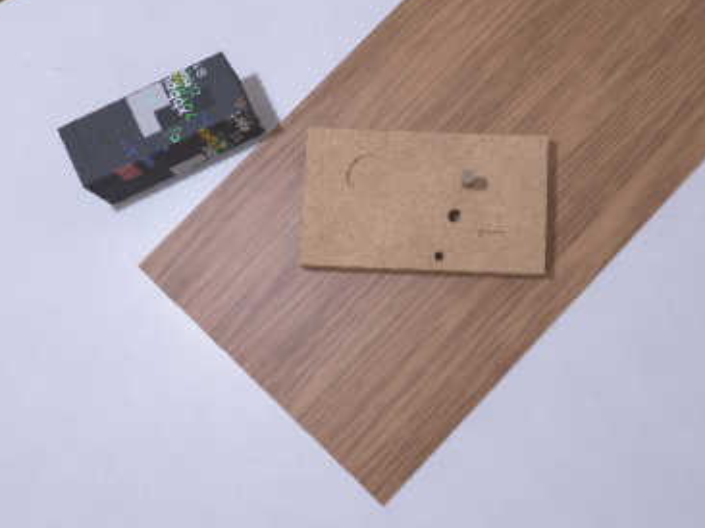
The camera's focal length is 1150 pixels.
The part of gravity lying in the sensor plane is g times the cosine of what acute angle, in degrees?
80
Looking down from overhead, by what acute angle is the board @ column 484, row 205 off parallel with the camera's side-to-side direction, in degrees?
3
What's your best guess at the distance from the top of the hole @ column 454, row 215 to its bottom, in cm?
1.5
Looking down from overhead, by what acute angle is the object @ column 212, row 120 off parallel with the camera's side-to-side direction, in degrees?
26
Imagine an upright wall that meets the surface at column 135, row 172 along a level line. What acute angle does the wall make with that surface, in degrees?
1
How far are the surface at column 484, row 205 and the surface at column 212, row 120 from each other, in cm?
22.5
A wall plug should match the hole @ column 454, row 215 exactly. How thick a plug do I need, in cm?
1.1
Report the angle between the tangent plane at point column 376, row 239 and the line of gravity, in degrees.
90
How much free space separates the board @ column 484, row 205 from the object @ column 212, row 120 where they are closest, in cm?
3.7
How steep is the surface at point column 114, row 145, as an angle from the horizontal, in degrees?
0
